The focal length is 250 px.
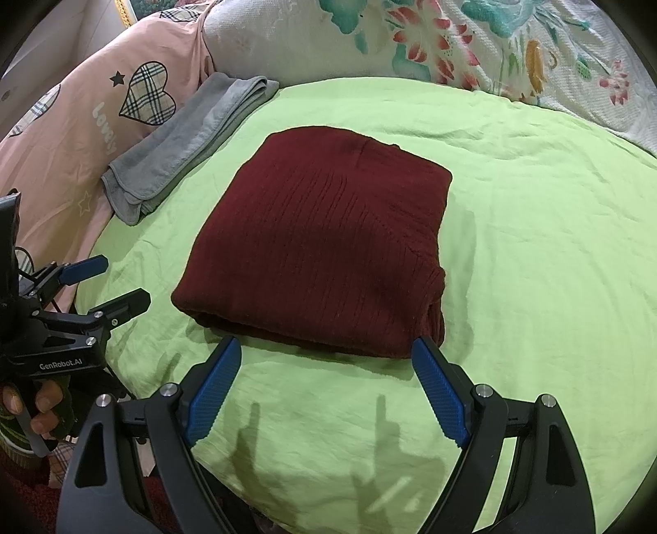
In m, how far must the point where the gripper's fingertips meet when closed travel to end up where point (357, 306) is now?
0.048

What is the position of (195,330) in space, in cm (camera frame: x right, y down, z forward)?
(-13.6, 6.4, 23.2)

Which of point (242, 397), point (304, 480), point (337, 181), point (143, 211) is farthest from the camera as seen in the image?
point (143, 211)

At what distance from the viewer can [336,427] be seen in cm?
15.8

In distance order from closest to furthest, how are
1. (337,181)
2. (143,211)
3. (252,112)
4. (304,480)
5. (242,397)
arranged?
1. (304,480)
2. (242,397)
3. (337,181)
4. (143,211)
5. (252,112)

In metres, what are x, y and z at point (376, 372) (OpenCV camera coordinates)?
(0.039, 0.079, 0.176)

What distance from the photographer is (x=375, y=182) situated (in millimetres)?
219

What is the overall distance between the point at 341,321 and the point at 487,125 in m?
0.392

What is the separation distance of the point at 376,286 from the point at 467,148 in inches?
11.48

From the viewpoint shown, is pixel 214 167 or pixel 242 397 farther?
pixel 214 167

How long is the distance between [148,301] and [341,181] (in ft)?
0.630

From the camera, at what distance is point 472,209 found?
0.796 feet

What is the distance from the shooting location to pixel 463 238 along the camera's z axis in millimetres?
226

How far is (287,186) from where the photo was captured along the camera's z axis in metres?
0.211

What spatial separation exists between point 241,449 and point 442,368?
176mm

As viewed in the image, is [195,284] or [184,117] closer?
[195,284]

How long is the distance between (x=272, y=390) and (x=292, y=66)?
0.687 m

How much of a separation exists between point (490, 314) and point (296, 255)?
0.165m

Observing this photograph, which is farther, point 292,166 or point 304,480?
point 292,166

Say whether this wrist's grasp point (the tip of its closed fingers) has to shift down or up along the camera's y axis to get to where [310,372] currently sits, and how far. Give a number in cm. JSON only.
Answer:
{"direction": "down", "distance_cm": 4.5}

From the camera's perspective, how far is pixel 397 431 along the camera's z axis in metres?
0.147

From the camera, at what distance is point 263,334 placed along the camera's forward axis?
20.7 centimetres

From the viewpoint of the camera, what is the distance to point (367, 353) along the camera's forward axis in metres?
0.179

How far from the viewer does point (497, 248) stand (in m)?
0.205

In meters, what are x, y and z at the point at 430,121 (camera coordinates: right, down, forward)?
(0.173, -0.240, 0.331)

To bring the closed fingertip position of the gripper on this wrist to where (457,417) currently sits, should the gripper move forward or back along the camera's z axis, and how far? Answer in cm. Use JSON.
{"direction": "back", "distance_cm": 6.5}

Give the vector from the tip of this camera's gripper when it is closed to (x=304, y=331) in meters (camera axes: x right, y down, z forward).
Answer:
(-0.015, 0.008, 0.043)
